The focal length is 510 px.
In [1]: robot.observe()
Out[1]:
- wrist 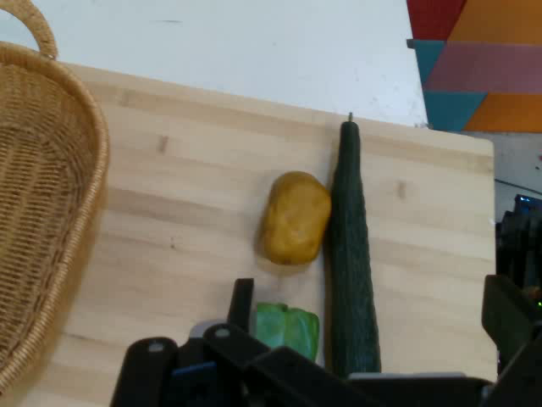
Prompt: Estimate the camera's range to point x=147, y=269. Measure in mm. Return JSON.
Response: {"result_mm": 457}

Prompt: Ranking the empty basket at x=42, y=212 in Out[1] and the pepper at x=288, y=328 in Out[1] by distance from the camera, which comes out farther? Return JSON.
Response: {"result": "empty basket"}

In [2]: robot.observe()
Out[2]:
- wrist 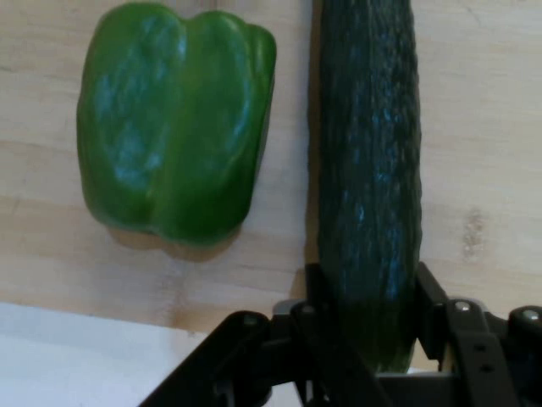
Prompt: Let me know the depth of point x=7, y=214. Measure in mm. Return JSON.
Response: {"result_mm": 223}

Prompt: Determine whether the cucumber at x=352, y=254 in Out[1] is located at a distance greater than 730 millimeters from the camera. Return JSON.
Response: {"result": false}

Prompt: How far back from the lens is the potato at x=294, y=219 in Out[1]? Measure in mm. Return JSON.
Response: {"result_mm": 437}

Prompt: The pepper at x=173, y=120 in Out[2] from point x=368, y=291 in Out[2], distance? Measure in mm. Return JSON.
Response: {"result_mm": 81}

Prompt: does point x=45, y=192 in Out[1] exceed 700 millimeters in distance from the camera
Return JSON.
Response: {"result": false}

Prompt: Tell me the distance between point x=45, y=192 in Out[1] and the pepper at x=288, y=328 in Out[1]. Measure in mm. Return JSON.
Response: {"result_mm": 265}

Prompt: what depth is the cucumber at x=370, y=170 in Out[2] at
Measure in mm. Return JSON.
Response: {"result_mm": 159}

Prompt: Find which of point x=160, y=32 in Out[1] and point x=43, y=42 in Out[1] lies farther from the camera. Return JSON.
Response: {"result": "point x=160, y=32 in Out[1]"}

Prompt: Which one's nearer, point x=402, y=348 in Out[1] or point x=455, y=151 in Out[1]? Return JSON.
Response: {"result": "point x=402, y=348 in Out[1]"}

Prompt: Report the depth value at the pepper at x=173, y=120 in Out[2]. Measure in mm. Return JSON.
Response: {"result_mm": 162}

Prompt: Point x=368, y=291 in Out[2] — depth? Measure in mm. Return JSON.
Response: {"result_mm": 154}

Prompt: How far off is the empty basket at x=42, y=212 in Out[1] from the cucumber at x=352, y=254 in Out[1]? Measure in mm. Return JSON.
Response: {"result_mm": 283}

